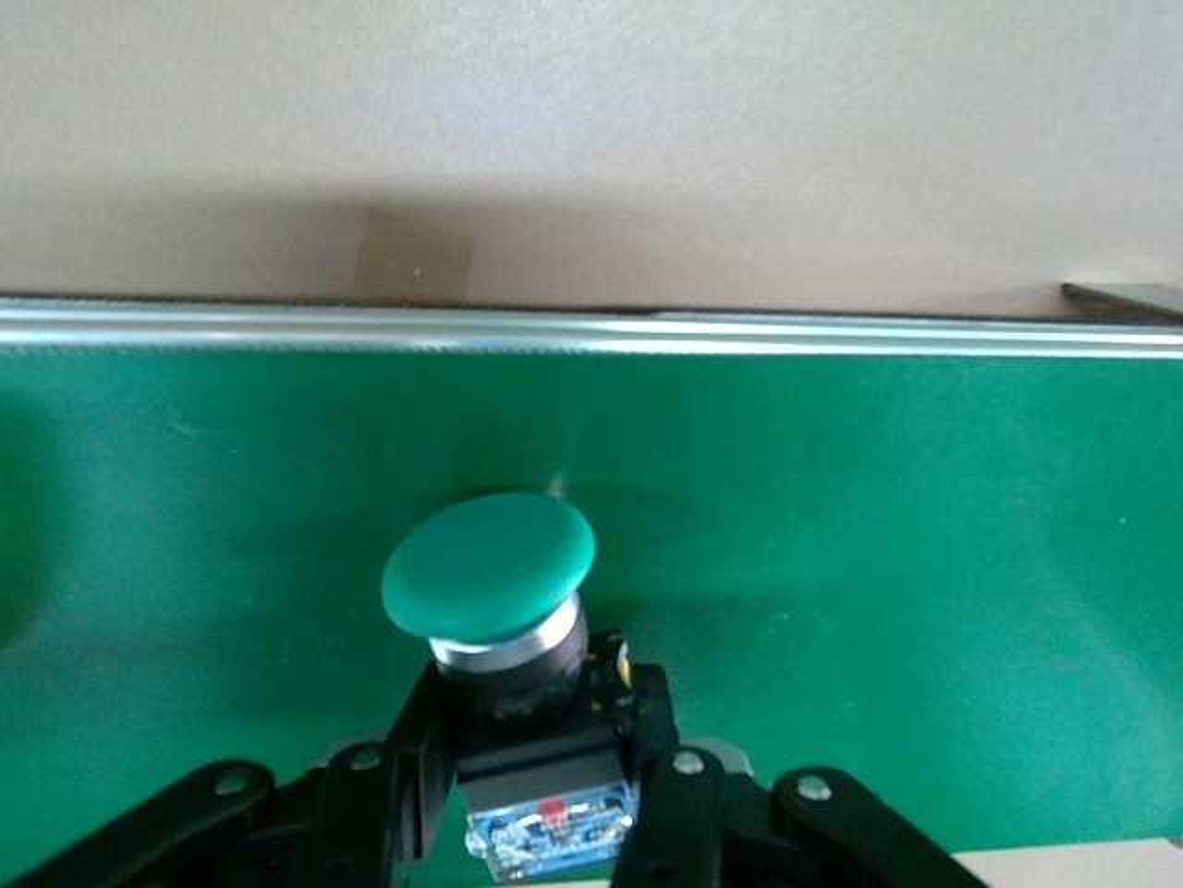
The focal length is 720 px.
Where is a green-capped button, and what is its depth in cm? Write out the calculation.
Location: (487, 568)
Edges: (383, 595), (594, 542)
Apparent span = √((594 - 383)² + (595 - 542)²) = 218 px
Actual span ≈ 3.9 cm
Distance = focal length × actual span / apparent span = 720 × 3.9 / 218 = 12.9 cm
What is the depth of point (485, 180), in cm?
18.5
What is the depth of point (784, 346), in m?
0.138
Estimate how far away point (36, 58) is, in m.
0.164
